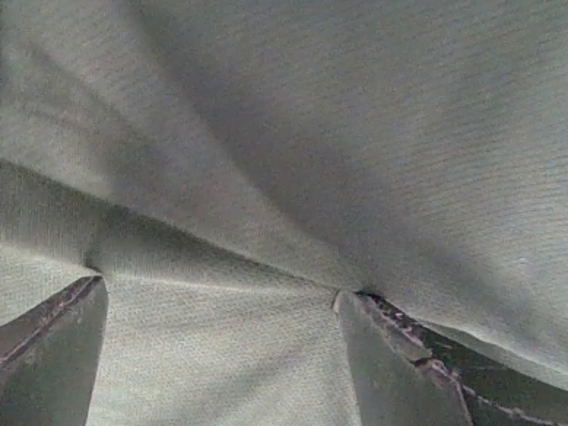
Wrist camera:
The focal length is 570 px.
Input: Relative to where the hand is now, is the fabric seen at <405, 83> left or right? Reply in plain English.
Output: Pretty sure it's right.
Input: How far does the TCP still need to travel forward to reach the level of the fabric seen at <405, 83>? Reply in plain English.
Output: About 0.4 in, forward only.
